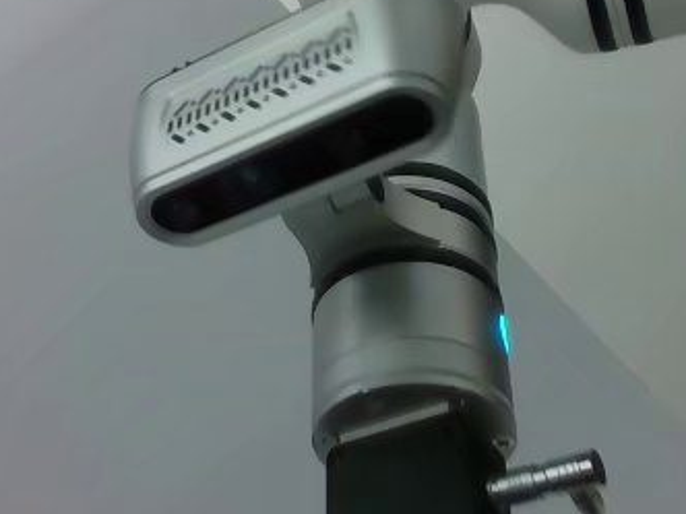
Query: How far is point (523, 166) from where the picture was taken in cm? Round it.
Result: The camera is separated from point (523, 166) by 161 cm.
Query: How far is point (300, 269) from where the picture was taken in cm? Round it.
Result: The camera is separated from point (300, 269) by 79 cm.
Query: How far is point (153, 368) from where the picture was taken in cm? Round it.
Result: The camera is separated from point (153, 368) by 78 cm.
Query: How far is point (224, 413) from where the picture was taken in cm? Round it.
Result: The camera is separated from point (224, 413) by 78 cm.
